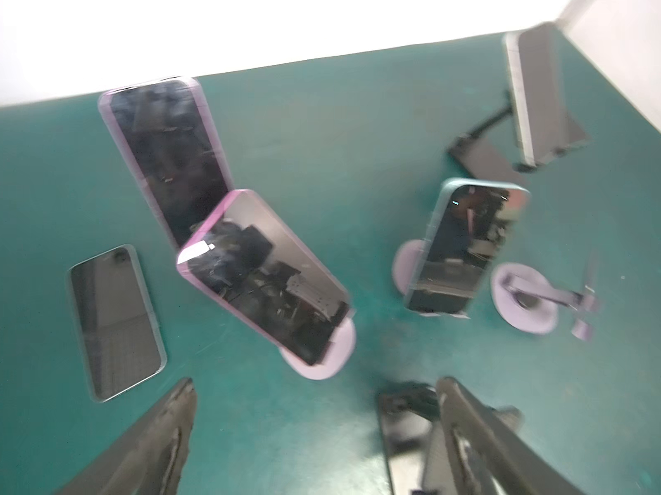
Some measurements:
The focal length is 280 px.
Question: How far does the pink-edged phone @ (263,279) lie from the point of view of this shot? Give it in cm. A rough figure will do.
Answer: Looks like 21cm.

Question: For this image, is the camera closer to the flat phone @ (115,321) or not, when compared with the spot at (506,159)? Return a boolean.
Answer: true

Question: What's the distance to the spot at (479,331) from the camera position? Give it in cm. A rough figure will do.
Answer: About 35cm from the camera.

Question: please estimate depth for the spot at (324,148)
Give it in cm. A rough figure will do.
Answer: It's 42cm away.

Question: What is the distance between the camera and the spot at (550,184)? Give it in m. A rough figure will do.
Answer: Its depth is about 0.45m.

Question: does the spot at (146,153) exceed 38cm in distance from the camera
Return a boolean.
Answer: false

